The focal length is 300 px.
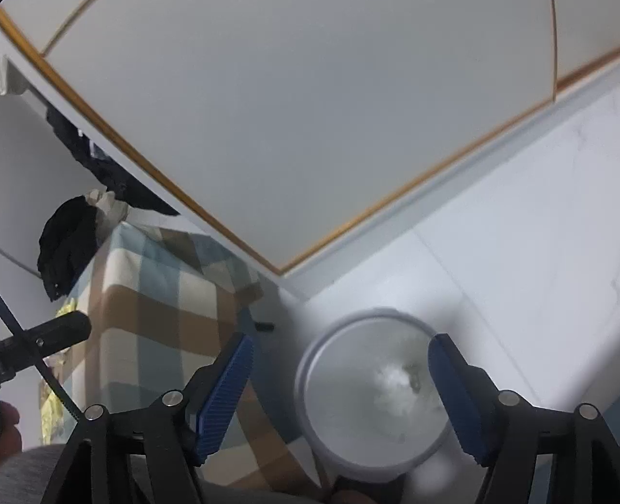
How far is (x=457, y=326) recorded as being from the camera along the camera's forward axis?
0.501m

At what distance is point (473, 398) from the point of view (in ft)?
0.226

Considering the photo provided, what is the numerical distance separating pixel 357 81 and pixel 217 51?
195mm

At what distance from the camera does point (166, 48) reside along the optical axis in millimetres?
251

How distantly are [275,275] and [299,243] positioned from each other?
0.083 m

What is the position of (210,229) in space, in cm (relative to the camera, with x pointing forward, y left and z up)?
(45.9, 16.1, 3.6)

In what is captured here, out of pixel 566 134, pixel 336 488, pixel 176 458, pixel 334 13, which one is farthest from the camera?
pixel 566 134

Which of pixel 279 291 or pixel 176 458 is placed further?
pixel 279 291

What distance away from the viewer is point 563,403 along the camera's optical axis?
0.323 metres

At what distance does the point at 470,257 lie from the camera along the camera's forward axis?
55.0cm

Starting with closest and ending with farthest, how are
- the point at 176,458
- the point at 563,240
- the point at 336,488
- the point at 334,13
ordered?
1. the point at 176,458
2. the point at 334,13
3. the point at 336,488
4. the point at 563,240

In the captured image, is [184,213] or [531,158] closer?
[184,213]

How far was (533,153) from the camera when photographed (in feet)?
1.862

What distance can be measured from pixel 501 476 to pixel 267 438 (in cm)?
30.1

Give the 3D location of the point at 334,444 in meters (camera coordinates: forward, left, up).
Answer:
(0.318, -0.025, -0.243)

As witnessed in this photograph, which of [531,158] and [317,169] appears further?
[531,158]

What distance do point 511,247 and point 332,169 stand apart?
0.397m

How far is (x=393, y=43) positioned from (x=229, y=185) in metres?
0.314

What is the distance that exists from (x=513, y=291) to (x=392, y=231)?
28.8cm

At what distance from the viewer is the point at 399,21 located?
0.997 ft

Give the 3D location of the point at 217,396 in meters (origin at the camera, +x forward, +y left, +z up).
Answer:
(0.081, 0.029, -0.043)

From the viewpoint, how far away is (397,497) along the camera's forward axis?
37.0 centimetres

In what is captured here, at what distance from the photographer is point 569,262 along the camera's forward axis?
42.7cm
